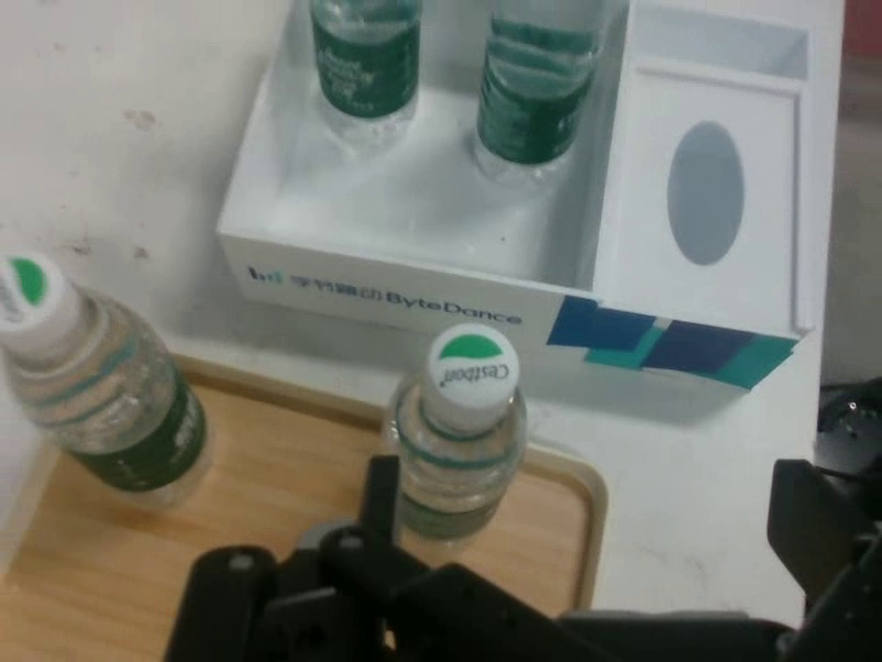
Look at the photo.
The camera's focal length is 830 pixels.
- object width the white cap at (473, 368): 3.1 cm
